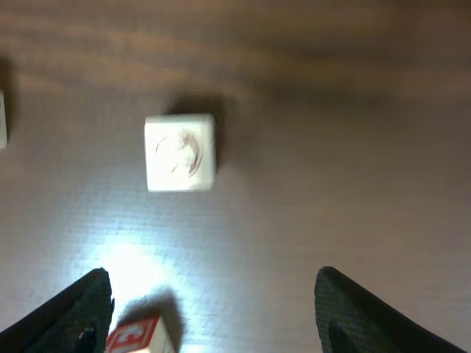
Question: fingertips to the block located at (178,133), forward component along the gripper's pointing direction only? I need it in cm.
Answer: 6.2

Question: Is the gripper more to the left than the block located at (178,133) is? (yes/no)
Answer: No

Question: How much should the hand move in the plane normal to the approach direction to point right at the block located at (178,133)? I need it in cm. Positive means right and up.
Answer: (-1.4, 3.0)

